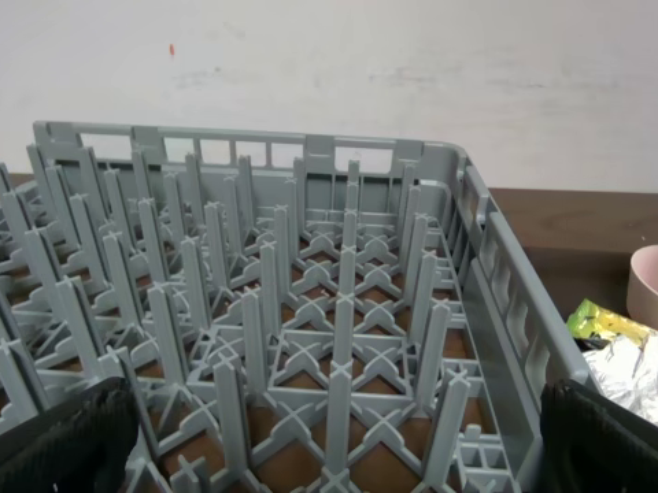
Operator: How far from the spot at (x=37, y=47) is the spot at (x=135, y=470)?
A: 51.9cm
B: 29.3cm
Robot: A: 51.9cm
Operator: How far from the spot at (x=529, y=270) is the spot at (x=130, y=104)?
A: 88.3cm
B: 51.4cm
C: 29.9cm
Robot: B: 51.4cm
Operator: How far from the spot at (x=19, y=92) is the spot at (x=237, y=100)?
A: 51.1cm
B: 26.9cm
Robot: B: 26.9cm
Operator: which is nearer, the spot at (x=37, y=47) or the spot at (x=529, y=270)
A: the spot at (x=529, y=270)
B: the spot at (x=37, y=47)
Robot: A: the spot at (x=529, y=270)
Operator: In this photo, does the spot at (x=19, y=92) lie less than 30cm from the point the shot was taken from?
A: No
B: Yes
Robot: A: No
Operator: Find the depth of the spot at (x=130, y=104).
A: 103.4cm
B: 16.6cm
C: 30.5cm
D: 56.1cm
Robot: D: 56.1cm
